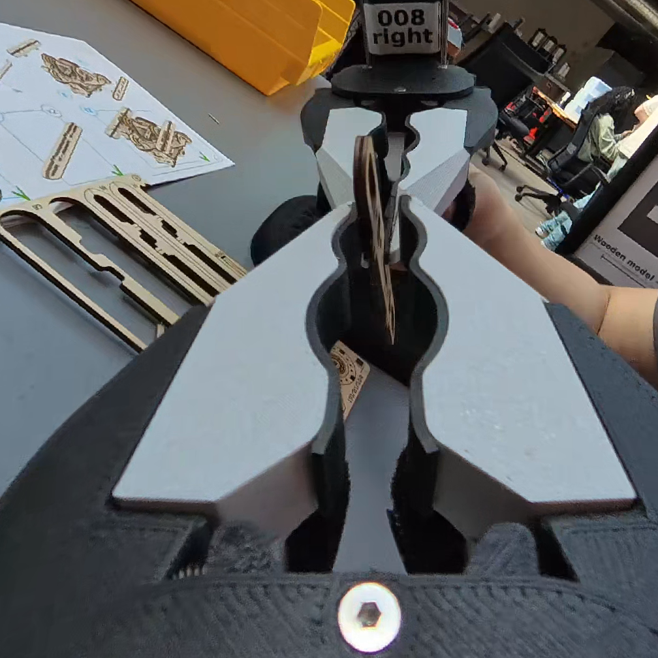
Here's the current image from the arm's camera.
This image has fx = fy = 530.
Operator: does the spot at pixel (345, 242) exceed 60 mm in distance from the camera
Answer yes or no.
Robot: yes
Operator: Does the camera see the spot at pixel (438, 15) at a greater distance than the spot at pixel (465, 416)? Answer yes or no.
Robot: yes
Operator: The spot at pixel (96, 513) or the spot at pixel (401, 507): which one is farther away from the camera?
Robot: spot at pixel (401, 507)
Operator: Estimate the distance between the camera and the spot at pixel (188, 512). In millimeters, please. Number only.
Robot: 70
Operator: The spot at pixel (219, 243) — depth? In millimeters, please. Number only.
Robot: 297
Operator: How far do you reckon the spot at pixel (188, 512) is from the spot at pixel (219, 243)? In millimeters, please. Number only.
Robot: 242
